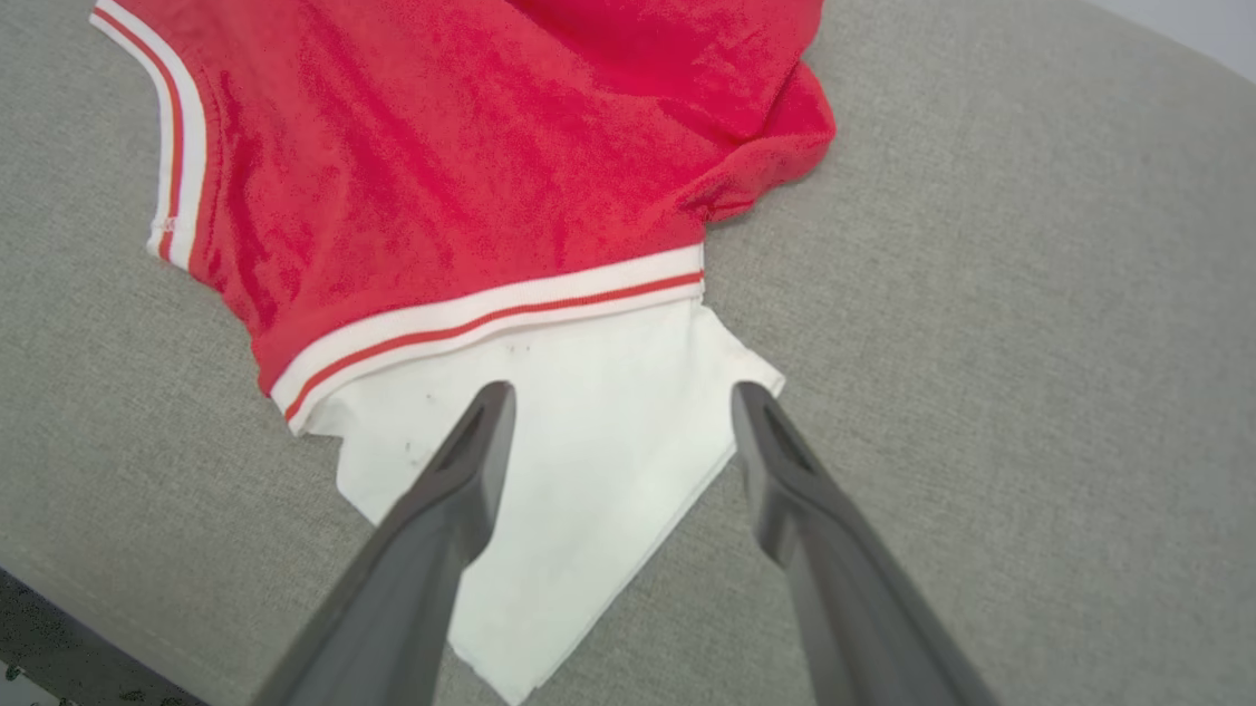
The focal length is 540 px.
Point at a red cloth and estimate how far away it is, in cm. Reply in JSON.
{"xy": [472, 133], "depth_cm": 21.1}
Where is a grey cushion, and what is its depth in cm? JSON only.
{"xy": [1027, 291], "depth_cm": 21.6}
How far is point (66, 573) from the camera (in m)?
0.179
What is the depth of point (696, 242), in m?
0.200
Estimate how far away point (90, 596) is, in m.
0.179
